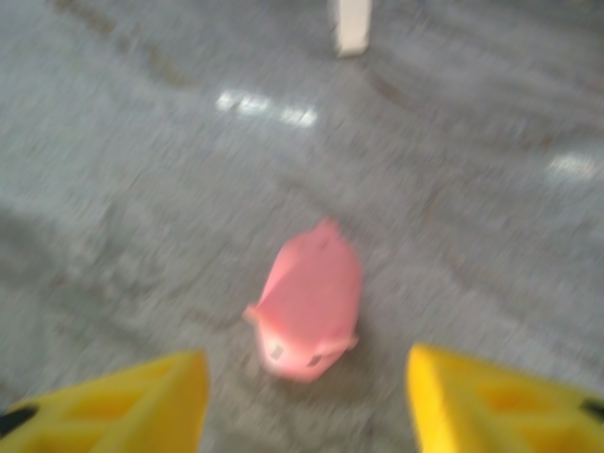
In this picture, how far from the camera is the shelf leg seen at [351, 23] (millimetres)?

139 mm

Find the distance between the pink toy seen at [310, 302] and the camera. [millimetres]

108 mm

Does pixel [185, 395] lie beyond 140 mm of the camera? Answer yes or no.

no

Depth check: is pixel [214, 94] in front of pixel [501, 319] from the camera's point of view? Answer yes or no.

no

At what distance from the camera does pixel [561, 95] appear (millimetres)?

146 mm

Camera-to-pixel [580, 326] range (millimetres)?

123 mm

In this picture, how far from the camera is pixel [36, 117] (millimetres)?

162 mm

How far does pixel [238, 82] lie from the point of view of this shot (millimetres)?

159 mm

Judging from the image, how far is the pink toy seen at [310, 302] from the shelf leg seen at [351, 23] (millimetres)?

105 mm

